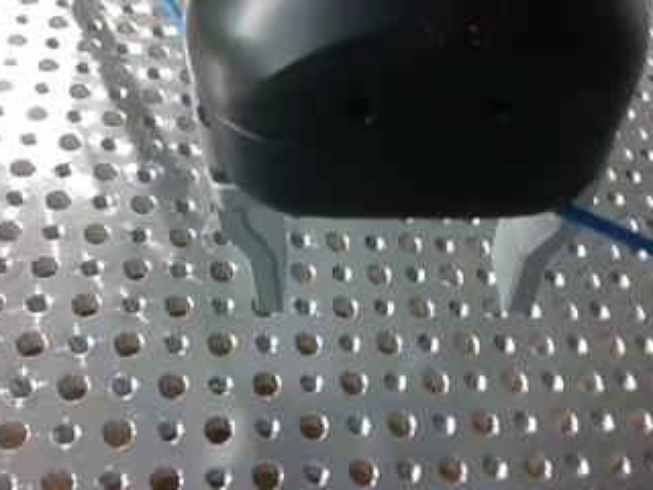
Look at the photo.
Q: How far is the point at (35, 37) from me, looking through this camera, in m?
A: The camera is 0.273 m from the point at (35, 37).
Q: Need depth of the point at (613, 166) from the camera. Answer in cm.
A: I'd say 28.4 cm.
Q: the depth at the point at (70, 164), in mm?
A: About 237 mm from the camera.
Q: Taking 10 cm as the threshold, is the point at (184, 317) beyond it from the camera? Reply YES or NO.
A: YES
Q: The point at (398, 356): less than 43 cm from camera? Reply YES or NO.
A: YES
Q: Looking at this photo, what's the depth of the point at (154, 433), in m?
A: It's roughly 0.183 m from the lens.
